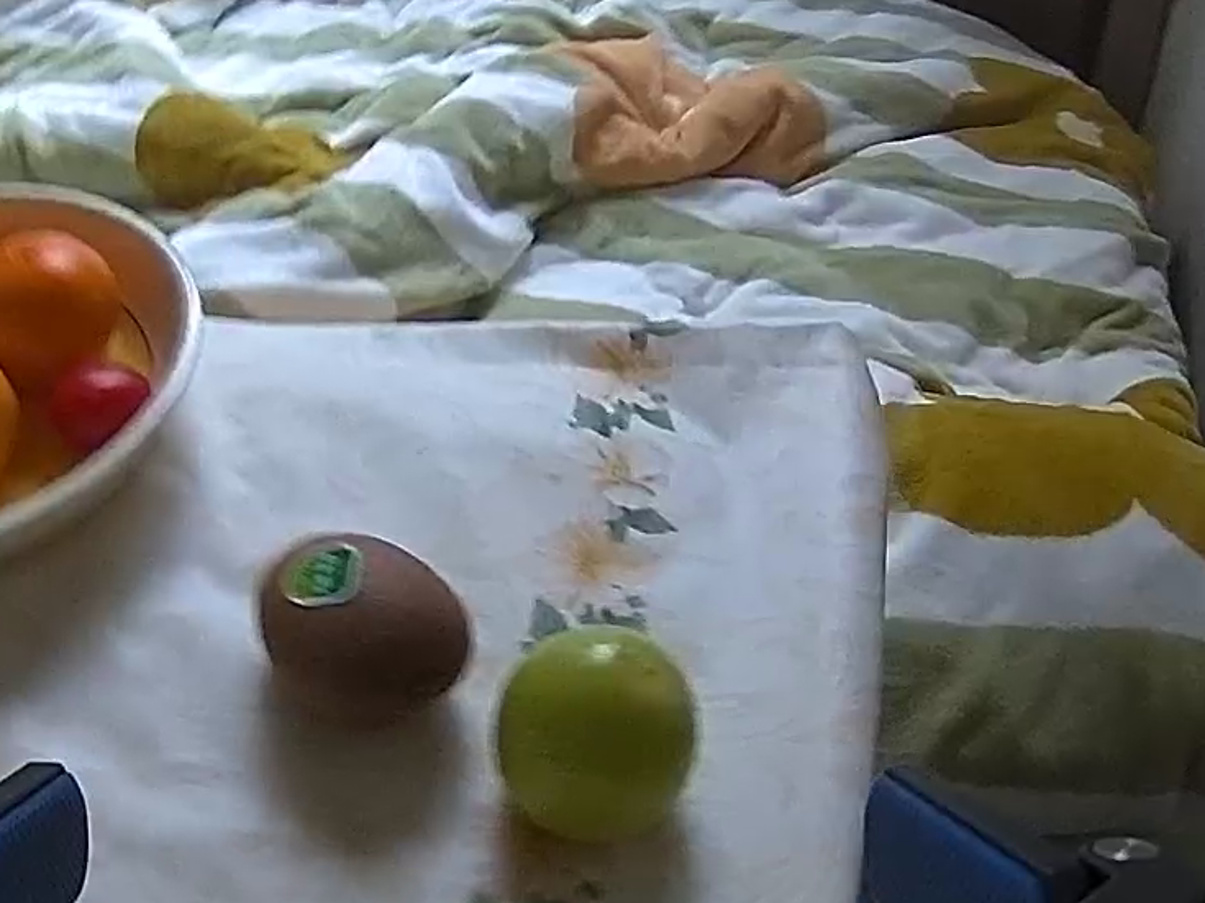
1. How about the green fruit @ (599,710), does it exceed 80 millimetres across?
No
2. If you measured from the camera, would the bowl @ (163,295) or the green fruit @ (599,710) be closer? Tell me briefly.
The green fruit is in front.
